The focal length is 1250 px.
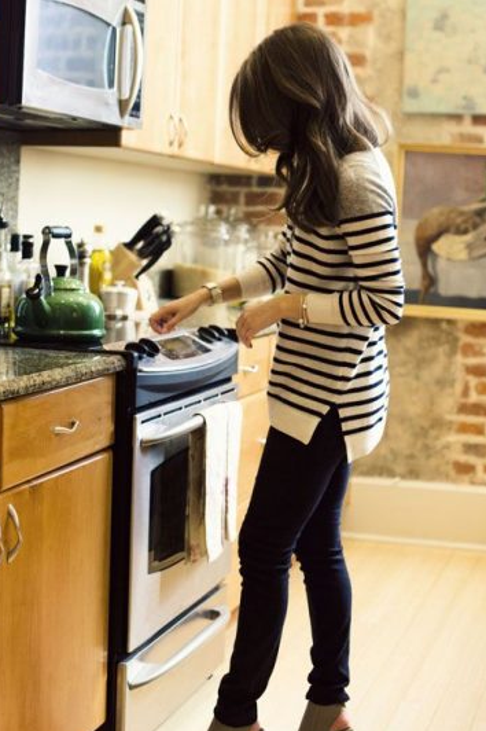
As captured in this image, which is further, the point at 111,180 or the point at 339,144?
the point at 111,180

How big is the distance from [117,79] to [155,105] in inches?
14.1

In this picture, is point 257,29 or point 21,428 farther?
point 257,29

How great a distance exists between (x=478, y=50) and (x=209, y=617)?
2384 millimetres

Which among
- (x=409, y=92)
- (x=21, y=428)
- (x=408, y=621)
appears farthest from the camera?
(x=409, y=92)

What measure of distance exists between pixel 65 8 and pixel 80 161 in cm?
107

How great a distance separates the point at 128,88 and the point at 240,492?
4.06 feet

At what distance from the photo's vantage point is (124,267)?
3.59m

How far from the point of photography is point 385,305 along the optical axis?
89.6 inches

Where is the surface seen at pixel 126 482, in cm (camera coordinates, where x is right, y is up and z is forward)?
(-24, -24, 261)

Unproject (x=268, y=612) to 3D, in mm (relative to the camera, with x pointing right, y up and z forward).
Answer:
(50, -486, 2489)

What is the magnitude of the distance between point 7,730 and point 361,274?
1.03m

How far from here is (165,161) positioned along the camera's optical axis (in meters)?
4.00

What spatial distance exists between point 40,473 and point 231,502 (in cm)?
82

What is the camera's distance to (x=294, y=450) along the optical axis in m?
2.41

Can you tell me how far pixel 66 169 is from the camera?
12.0 ft

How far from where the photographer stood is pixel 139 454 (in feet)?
8.58

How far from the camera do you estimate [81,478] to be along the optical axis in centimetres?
243

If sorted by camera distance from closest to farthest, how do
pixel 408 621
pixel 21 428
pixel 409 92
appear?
pixel 21 428 → pixel 408 621 → pixel 409 92

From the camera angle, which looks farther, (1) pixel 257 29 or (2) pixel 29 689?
(1) pixel 257 29

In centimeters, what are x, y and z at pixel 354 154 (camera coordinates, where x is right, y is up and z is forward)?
(21, 39, 231)

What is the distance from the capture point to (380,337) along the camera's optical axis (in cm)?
248

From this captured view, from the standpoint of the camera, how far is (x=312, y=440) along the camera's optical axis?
240 cm
